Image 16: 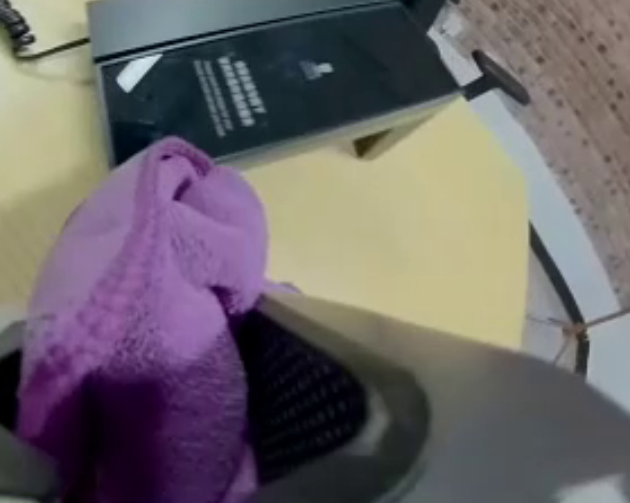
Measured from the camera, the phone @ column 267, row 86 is 0.145 m away.
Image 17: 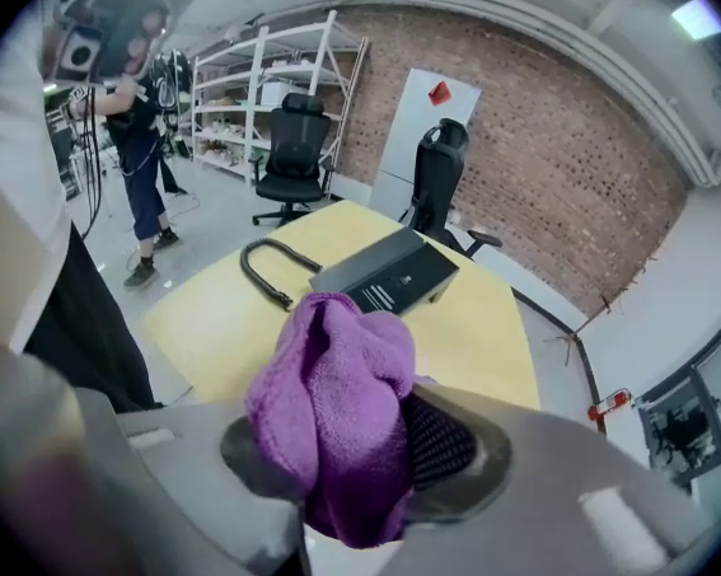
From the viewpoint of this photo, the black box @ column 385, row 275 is 0.256 m away.
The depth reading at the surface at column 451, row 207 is 1.318 m.
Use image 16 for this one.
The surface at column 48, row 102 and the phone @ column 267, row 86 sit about 0.113 m from each other.
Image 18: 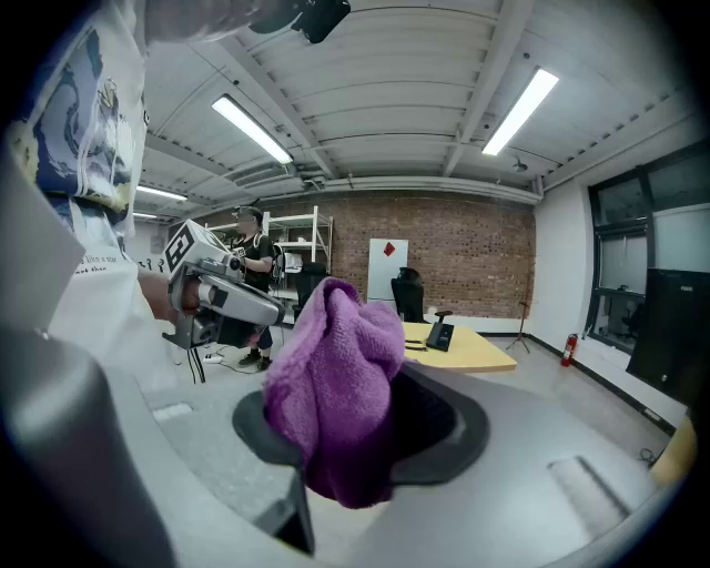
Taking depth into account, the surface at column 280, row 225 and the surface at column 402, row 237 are 2.302 m apart.
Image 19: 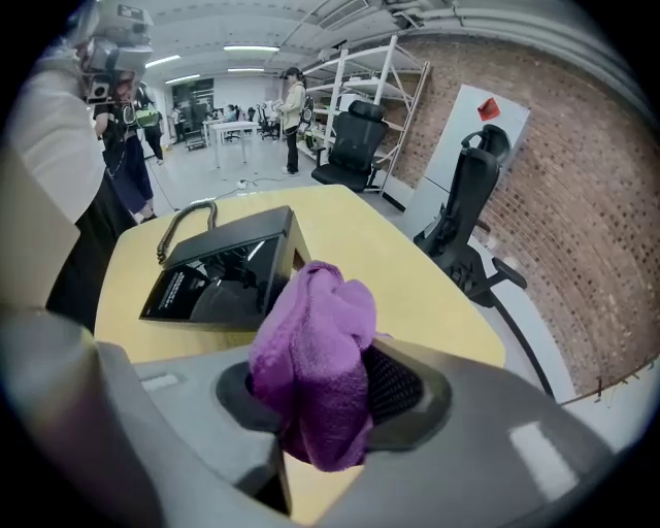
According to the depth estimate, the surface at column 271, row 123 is 3.497 m from the camera.
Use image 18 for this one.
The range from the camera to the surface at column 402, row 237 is 2.645 m.
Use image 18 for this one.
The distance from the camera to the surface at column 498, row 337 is 2.270 m.
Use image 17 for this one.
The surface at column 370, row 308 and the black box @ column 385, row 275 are 0.052 m apart.
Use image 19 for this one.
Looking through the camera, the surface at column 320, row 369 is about 0.061 m away.
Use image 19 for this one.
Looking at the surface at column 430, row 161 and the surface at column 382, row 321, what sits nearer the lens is the surface at column 382, row 321.
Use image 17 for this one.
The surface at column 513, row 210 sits 1.471 m from the camera.
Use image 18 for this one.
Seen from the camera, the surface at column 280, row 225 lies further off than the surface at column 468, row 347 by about 2.217 m.
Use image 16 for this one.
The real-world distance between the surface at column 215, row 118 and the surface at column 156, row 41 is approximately 0.053 m.
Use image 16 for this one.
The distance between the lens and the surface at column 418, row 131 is 0.349 m.
